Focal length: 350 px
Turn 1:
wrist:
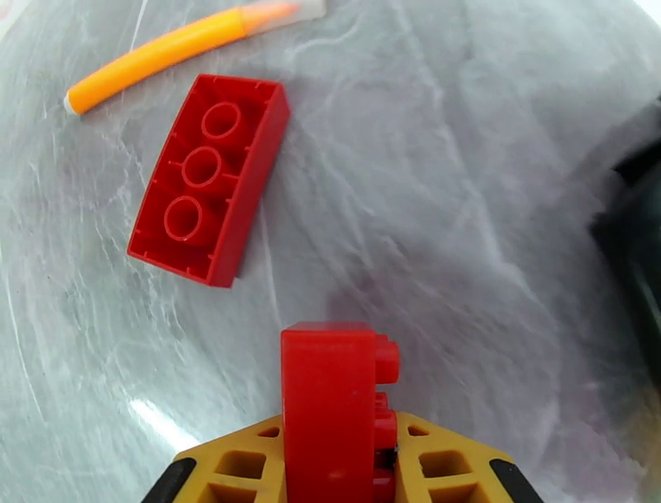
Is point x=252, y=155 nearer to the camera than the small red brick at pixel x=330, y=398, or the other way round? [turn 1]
The small red brick at pixel x=330, y=398.

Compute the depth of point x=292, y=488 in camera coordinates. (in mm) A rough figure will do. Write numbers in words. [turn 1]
Sixty-one millimetres.

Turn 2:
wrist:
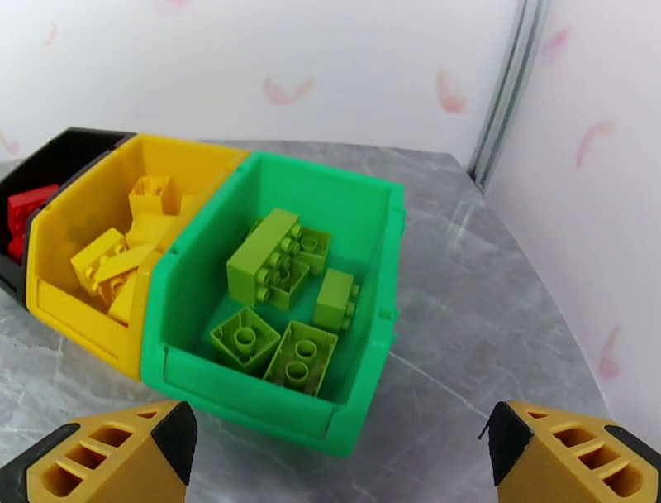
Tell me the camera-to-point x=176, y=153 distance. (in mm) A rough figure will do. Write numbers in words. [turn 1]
One hundred millimetres.

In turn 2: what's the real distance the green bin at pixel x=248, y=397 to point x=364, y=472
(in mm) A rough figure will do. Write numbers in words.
Eighty-two millimetres.

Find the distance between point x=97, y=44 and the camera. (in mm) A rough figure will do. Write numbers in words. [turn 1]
One hundred thirty-four millimetres.

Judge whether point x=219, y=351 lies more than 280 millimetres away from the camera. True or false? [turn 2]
False.

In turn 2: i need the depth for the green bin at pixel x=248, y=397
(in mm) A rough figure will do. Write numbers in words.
One hundred fifty-six millimetres.

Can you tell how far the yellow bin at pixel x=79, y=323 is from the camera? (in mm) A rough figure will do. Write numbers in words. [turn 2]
One hundred sixty-four millimetres.

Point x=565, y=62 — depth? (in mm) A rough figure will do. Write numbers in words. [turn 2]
Three hundred thirteen millimetres.

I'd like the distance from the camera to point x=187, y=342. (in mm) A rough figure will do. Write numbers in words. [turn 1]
One hundred eleven millimetres.

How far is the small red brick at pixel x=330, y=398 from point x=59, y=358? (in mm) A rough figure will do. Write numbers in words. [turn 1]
One hundred thirty-five millimetres.

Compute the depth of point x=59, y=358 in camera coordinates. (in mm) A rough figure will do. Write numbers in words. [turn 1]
One hundred eleven millimetres.

